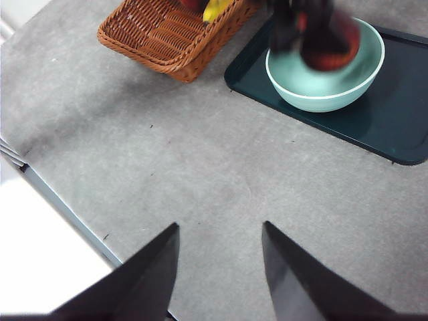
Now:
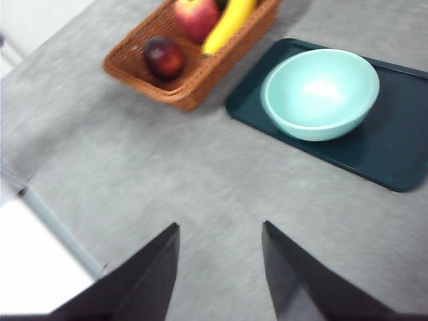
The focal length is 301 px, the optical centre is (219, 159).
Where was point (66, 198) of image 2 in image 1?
[64, 172]
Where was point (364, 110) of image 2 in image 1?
[370, 79]
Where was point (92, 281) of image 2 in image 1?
[92, 253]
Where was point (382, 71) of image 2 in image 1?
[388, 39]
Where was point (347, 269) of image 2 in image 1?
[348, 241]
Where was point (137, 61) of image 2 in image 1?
[132, 31]
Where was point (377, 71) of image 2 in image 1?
[383, 39]
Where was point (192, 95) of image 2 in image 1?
[190, 65]
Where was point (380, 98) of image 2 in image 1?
[385, 67]
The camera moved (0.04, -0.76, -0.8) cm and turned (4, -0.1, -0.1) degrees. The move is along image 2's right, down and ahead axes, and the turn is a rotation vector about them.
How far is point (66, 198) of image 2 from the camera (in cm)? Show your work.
In image 1: (64, 172)
Lens distortion: small
Corrected for the turn = (64, 172) rotated by (-4, 0.1, 0.1) degrees = (64, 193)
Shift in y = 193 - 198 = -5 px, too small to triangulate
Depth by eye ~ 43.5 cm
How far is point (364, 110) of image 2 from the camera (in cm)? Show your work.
In image 1: (370, 79)
Lens distortion: small
Corrected for the turn = (370, 79) rotated by (-4, 0.1, 0.1) degrees = (368, 101)
Shift in y = 101 - 110 = -9 px, too small to triangulate
Depth by eye ~ 31.6 cm
